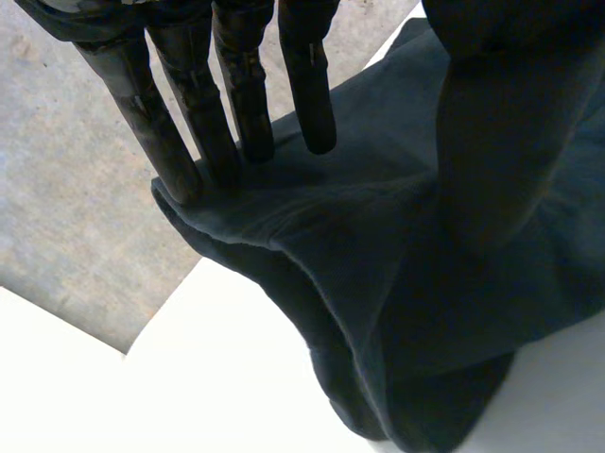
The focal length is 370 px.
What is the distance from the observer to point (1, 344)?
0.482 meters

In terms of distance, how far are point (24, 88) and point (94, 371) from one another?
44.1 cm

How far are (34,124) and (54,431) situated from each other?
439 mm

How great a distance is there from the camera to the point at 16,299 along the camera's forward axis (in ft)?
1.924

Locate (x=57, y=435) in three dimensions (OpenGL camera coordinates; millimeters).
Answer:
(-281, -236, -420)

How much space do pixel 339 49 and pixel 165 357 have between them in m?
0.588

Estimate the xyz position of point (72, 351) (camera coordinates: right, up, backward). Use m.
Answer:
(-0.358, -0.189, -0.570)

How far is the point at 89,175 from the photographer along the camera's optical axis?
60.1cm

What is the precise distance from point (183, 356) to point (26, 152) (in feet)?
1.385

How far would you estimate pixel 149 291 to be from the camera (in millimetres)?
670

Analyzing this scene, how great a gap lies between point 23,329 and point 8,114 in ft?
1.055

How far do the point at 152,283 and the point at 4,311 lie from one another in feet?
0.696

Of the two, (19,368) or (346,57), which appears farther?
(346,57)

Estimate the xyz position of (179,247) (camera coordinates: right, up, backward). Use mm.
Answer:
(-224, -33, -669)

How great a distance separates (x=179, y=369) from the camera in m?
0.403

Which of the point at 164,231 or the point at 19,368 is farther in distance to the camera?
the point at 164,231

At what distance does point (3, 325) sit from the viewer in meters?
0.514

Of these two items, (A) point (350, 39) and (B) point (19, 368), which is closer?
(B) point (19, 368)

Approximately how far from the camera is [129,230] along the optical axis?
2.093 feet

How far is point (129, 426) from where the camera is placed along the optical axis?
405 mm

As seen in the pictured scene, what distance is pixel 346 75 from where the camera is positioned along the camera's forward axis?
0.691m
